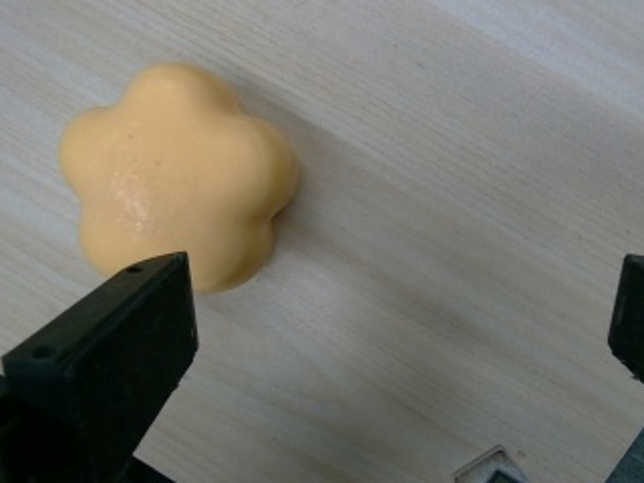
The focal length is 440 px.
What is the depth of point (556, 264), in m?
0.143
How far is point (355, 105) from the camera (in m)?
0.143
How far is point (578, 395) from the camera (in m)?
0.147
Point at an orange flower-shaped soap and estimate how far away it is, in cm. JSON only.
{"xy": [182, 168], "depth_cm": 11.4}
